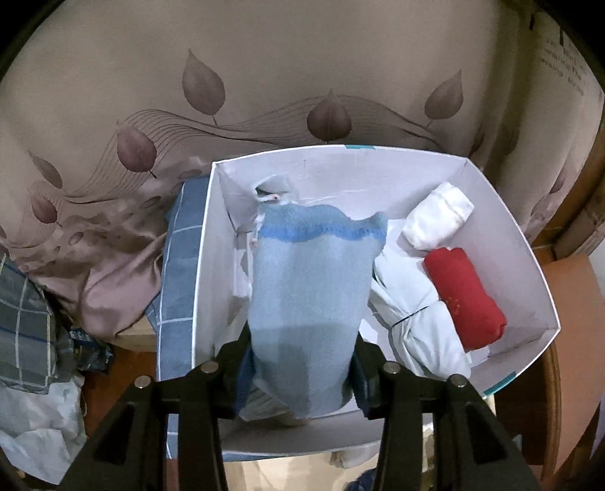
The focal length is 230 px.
Give the pixel coordinates of a white roll. If it isn't there, say can't see it.
Answer: (439, 215)
Find a red roll. Give the pixel, then the depth in centimetres. If it isn't there, say can't see it.
Answer: (465, 298), 19.0cm
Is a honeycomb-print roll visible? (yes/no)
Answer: no
Which one's nearer, point (121, 363) or point (211, 181)?
Answer: point (211, 181)
Please determine how far apart point (184, 92) and the blue checked cloth at (178, 264) are. If it isn't there, say can't see it.
Answer: 21.1cm
